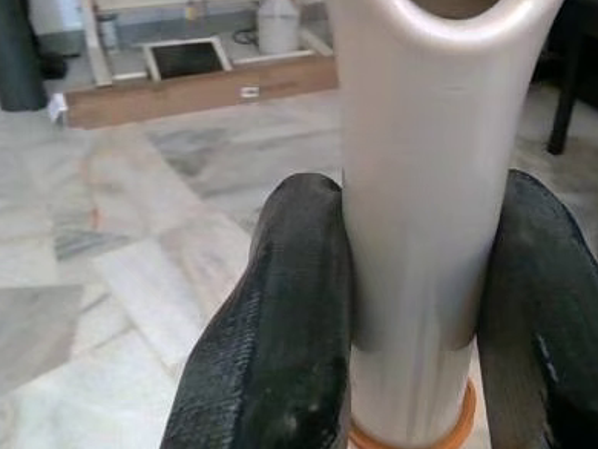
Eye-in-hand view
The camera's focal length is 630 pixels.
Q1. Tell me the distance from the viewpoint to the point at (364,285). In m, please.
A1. 0.083 metres

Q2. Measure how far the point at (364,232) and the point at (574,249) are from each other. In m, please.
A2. 0.028 metres

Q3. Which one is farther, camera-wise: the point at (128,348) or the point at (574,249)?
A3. the point at (128,348)

